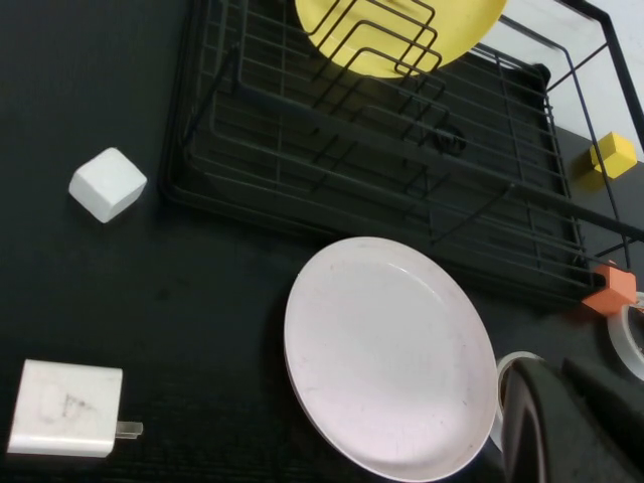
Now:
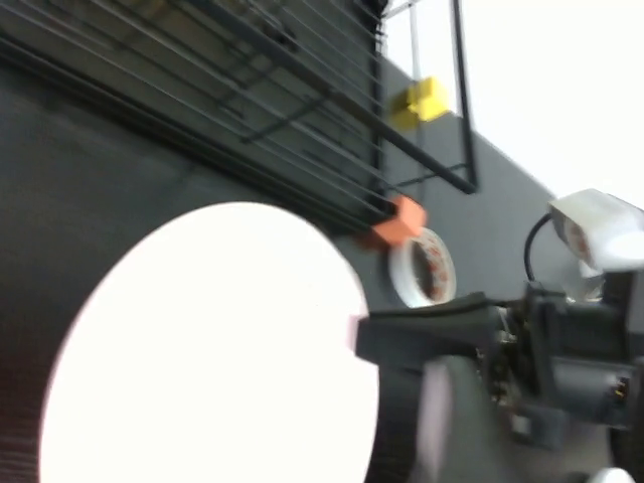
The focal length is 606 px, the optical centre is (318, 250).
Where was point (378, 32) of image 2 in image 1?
[546, 106]
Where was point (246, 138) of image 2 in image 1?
[434, 240]
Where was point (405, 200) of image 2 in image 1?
[610, 269]
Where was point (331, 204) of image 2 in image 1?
[531, 286]
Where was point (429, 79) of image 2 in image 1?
[609, 137]
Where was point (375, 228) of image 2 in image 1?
[585, 302]
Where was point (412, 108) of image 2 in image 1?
[597, 168]
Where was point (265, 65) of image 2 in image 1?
[441, 172]
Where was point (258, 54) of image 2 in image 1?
[431, 161]
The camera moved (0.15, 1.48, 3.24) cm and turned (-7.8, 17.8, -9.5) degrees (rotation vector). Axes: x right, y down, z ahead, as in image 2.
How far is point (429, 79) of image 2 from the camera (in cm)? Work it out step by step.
Match in image 1: (609, 137)
Lens distortion: small
Corrected for the turn = (609, 137) rotated by (7.8, -17.8, 9.5) degrees = (427, 96)
Disparity in y = 96 - 79 = 17 px
Pixels from centre = 96 - 250 = -154 px
Depth = (focal length × move down - pixels from centre × move ahead) / disparity = (606 × 1.48 - (-154) × 3.24) / 17 = (896.88 - (-498.96)) / 17 = 1395.84 / 17 = 82.1 cm
